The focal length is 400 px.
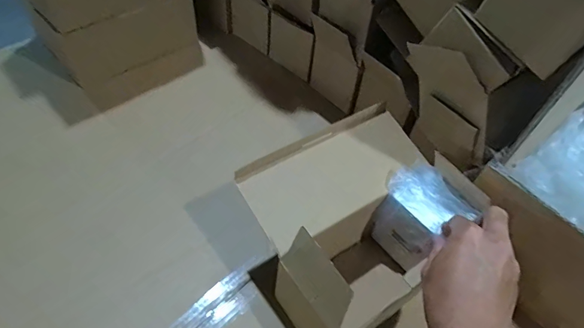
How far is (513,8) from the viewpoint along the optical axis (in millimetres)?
357

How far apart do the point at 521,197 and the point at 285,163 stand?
0.235 metres

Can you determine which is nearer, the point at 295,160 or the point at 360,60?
the point at 295,160

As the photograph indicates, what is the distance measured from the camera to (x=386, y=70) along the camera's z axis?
531 millimetres

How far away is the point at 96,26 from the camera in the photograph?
0.577 metres

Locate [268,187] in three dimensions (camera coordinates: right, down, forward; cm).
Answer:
(-2.5, 2.4, 42.2)

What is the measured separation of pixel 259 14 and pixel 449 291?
0.563 metres

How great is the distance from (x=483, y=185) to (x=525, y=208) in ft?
0.142

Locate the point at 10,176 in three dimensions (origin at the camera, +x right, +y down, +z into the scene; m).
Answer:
(-0.511, 0.023, 0.725)

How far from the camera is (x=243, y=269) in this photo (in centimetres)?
46.6

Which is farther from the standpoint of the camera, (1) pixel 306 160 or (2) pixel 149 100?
(2) pixel 149 100

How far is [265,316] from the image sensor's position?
433 millimetres

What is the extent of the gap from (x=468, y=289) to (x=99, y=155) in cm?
55.9

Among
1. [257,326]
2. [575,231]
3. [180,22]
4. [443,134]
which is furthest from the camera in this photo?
[180,22]

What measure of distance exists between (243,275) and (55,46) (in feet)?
1.433

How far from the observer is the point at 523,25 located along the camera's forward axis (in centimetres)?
35.9

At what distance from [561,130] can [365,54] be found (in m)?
0.249

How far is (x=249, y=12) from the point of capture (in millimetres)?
707

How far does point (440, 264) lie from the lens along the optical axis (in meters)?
0.322

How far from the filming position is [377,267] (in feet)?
1.557

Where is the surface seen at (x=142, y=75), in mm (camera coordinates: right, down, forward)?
(-246, -145, 657)

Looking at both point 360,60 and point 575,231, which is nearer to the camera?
point 575,231

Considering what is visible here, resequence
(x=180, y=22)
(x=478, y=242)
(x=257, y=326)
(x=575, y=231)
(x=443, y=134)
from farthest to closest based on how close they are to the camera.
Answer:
1. (x=180, y=22)
2. (x=443, y=134)
3. (x=257, y=326)
4. (x=575, y=231)
5. (x=478, y=242)
